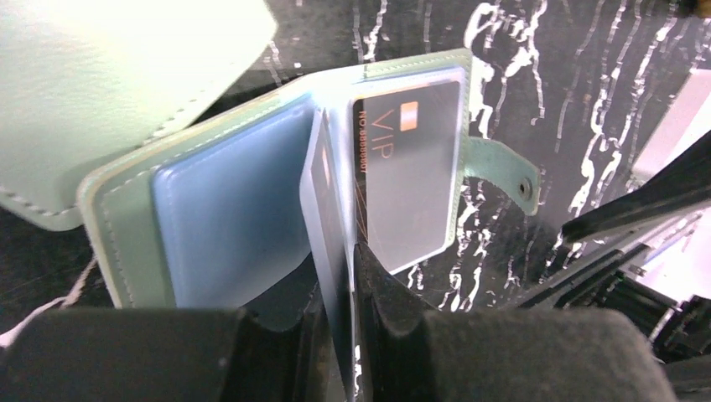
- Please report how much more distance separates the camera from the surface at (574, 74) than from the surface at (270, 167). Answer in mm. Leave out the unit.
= 113
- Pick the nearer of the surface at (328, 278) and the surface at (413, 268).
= surface at (328, 278)
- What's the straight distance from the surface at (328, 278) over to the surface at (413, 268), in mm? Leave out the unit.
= 118
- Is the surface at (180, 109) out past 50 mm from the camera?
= yep
